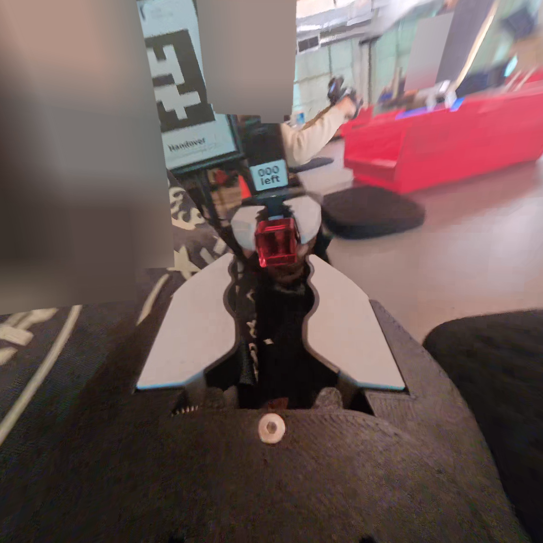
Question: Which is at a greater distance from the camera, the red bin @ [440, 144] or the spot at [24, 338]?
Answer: The red bin @ [440, 144]

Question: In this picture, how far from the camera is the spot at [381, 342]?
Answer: About 7.5 cm

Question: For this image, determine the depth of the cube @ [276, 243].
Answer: About 14.6 cm

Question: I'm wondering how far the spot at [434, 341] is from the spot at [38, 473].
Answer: About 21.2 cm

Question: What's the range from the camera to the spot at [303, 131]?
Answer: About 84.6 cm

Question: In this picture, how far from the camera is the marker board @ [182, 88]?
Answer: About 46.5 cm

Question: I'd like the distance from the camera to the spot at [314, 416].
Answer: About 5.2 cm

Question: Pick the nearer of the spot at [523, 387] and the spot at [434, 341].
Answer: The spot at [523, 387]

